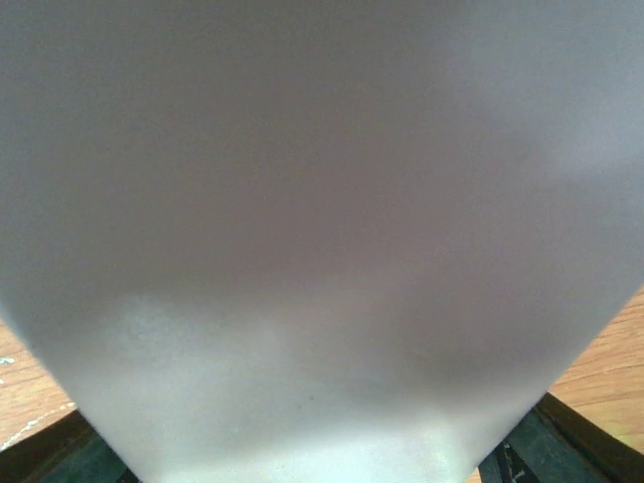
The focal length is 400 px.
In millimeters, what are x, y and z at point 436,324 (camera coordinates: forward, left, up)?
(61, -18, -13)

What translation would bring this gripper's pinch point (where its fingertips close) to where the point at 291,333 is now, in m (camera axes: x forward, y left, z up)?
(-0.036, 0.006, 0.018)

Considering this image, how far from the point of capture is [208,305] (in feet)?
0.187

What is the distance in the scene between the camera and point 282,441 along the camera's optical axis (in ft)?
0.221

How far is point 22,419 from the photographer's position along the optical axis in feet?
0.422

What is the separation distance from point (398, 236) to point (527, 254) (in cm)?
2.0

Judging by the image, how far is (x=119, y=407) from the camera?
6.2cm

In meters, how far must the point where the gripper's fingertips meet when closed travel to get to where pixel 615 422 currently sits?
0.117

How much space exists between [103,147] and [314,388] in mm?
47

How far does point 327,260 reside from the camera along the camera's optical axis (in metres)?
0.056

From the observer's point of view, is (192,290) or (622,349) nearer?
(192,290)

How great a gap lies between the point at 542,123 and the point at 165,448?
77 millimetres

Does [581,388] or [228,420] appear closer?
[228,420]

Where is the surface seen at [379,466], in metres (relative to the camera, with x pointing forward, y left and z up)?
(0.072, -0.011, -0.042)

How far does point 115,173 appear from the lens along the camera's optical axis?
51mm

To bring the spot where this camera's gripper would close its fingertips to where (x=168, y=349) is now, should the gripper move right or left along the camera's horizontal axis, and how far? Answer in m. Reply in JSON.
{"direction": "left", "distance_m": 0.024}

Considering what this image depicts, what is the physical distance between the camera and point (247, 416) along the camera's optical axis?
0.065 meters

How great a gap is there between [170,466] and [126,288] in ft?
0.115

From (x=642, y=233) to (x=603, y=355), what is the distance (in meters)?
0.067

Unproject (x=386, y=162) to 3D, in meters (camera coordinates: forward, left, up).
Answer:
(0.053, -0.009, 0.010)

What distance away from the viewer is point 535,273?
60 millimetres

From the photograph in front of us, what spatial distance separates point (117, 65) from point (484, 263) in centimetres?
5.6

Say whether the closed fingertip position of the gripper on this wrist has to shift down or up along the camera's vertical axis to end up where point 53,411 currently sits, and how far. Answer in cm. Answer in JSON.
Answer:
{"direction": "down", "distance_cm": 2.3}

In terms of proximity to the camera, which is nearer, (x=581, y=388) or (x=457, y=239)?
(x=457, y=239)

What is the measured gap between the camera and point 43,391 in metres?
0.117
